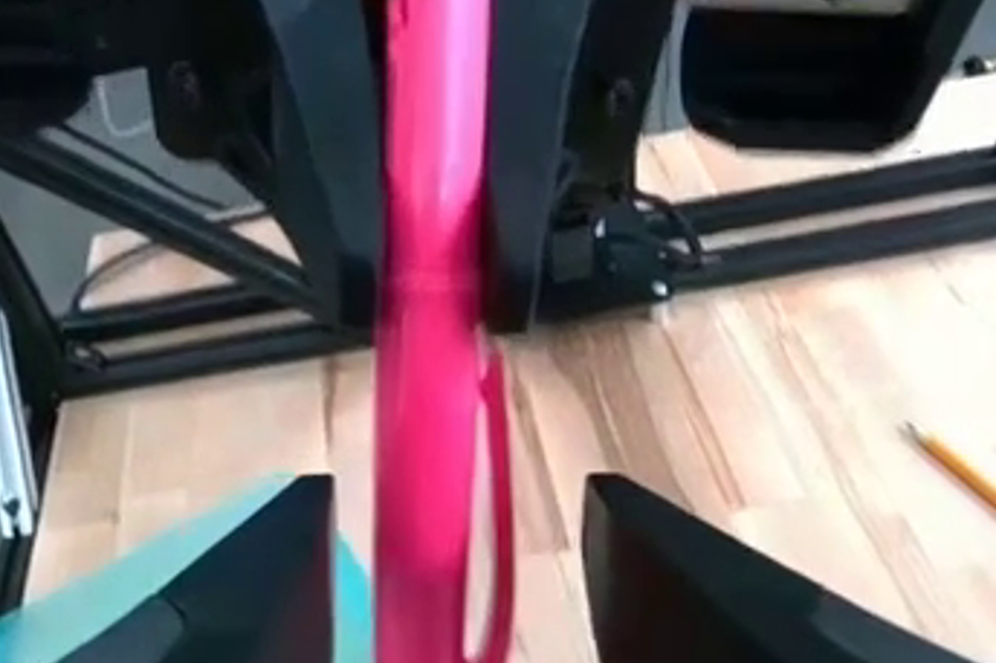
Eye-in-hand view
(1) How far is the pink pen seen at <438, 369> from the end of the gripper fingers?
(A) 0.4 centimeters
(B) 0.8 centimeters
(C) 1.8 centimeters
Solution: C
